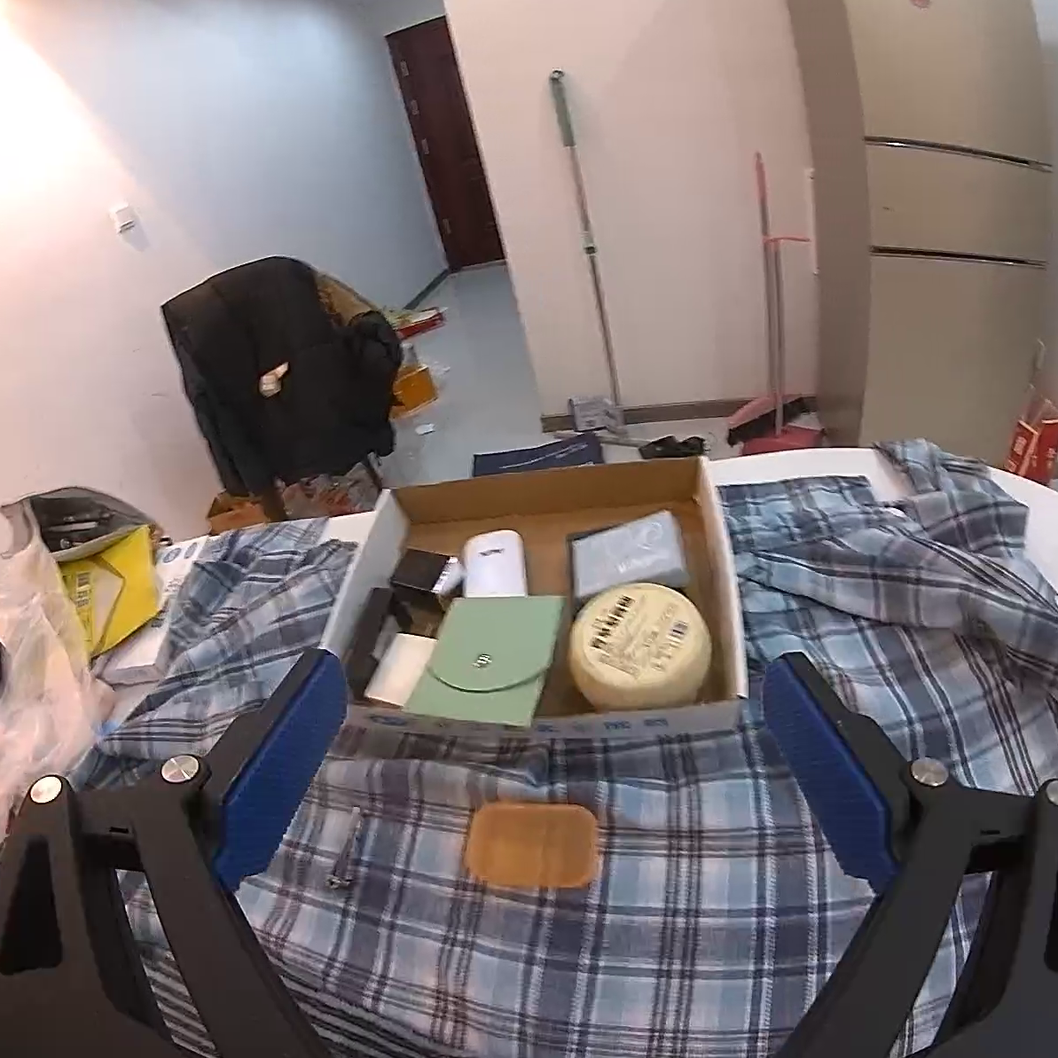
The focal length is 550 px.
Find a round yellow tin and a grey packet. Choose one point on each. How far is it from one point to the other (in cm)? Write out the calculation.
Round yellow tin: at (638, 645), depth ≈ 26.0 cm
Grey packet: at (629, 553), depth ≈ 32.0 cm
Offset in the image plane ≈ 4.0 cm
Depth offset = 32.0 - 26.0 = 6.0 cm
Total distance = √(offset in the image plane² + depth offset²) = √(4.0² + 6.0²) = 7.2 cm
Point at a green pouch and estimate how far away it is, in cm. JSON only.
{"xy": [485, 662], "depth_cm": 28.1}
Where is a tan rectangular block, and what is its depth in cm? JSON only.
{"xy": [530, 844], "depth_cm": 21.8}
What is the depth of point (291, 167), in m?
2.213
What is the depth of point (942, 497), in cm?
31.6
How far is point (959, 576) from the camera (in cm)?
24.9
